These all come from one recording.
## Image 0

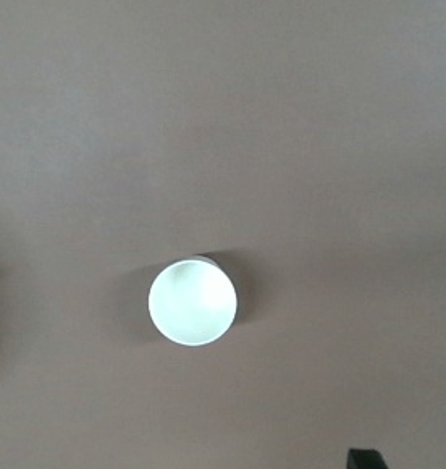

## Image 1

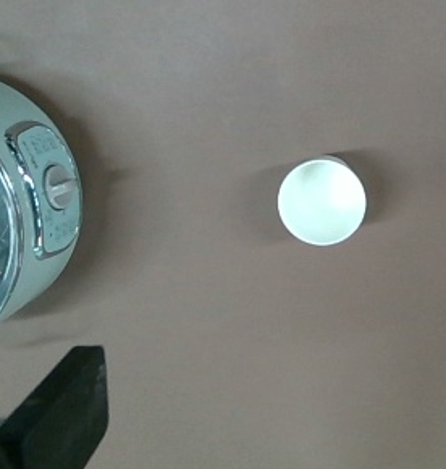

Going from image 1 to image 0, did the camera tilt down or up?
Up

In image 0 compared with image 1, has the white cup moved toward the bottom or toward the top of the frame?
Toward the bottom

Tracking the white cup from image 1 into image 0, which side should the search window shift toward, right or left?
Left

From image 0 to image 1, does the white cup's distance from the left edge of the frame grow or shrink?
Grow

